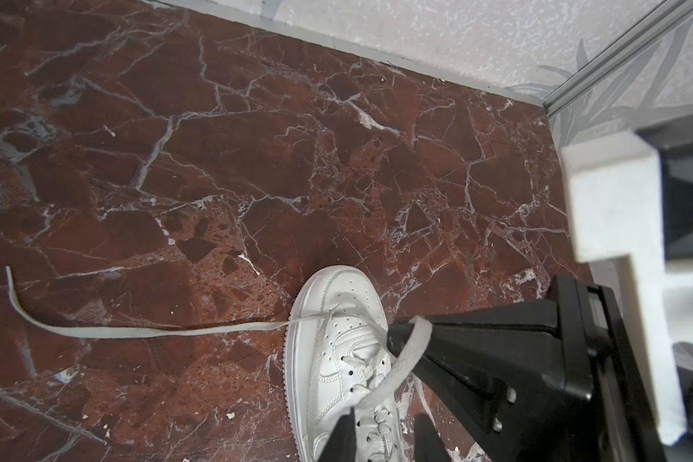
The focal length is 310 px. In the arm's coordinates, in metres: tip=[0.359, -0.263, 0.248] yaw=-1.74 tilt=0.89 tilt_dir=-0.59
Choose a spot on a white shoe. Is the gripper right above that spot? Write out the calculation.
White shoe: at (336, 357)
Spot straight below the gripper: (270, 390)
Error right in the image: about 0.045 m
Error up in the image: about 0.027 m
Image right, in the arm's axes = (cos(yaw), sin(yaw)) = (cos(-1.74), sin(-1.74)) = (-0.168, -0.986)
Image up, in the arm's axes = (-sin(yaw), cos(yaw)) = (0.986, -0.168)
Move = error right * image right + error up * image up = 0.045 * (-0.168, -0.986) + 0.027 * (0.986, -0.168) = (0.019, -0.049) m
Goal = tip + move = (0.359, -0.263) + (0.019, -0.049) = (0.378, -0.312) m
Distance to move = sqrt(0.019^2 + (-0.049)^2) = 0.053 m
Lined up (within 0.02 m)? 0.053 >= 0.02, so no
